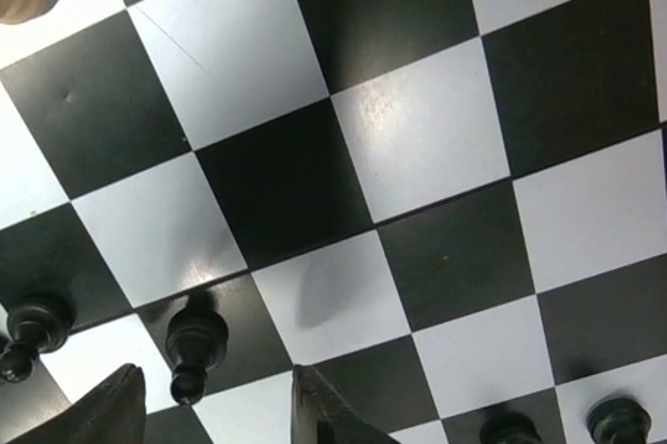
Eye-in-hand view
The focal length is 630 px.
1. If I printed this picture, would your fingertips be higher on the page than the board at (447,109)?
no
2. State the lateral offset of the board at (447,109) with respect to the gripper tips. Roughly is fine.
right: 5 cm
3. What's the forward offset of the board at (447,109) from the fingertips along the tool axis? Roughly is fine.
3 cm
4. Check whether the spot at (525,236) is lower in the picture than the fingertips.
no
